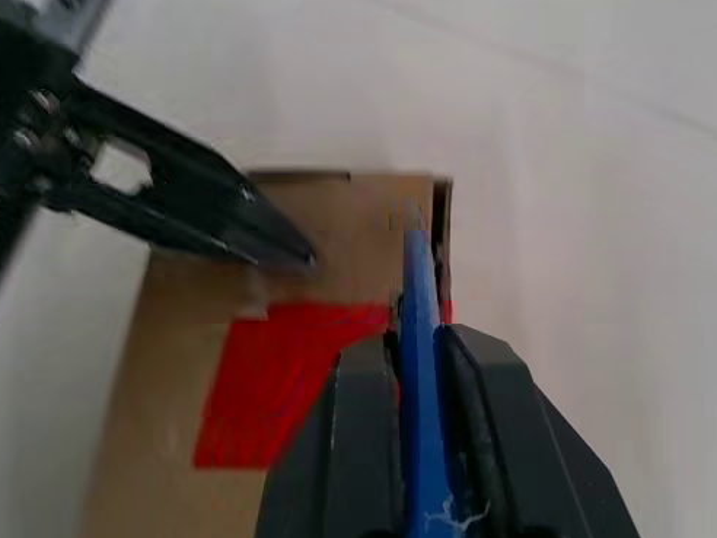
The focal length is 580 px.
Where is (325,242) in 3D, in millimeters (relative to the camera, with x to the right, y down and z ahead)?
(-10, -8, 176)

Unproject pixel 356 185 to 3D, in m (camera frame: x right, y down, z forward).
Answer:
(-0.001, -0.026, 0.185)

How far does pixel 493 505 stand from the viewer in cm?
5.8

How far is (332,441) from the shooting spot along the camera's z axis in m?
0.064

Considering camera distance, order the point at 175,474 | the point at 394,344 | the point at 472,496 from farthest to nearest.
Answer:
the point at 175,474, the point at 394,344, the point at 472,496

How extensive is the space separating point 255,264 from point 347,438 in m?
0.114

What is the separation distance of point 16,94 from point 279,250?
2.83 inches

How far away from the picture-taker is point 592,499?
5.8cm

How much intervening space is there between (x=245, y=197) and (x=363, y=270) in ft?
0.128

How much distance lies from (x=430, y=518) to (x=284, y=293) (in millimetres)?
115

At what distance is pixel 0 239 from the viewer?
155 mm

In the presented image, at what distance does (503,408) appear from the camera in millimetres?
65

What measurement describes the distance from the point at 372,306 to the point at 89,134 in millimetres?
88

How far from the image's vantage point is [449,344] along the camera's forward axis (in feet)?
0.262

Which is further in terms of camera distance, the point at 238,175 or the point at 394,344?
the point at 238,175

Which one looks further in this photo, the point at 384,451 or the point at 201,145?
the point at 201,145

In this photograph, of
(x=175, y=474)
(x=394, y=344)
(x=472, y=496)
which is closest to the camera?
(x=472, y=496)

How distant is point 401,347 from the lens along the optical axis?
8.4 centimetres

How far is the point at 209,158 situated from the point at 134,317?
0.052 metres

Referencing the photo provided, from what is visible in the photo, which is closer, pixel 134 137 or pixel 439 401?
pixel 439 401

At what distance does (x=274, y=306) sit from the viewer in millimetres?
166

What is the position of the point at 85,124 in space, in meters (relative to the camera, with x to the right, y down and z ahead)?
(-0.070, -0.037, 0.153)

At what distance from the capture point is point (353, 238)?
17.5 cm
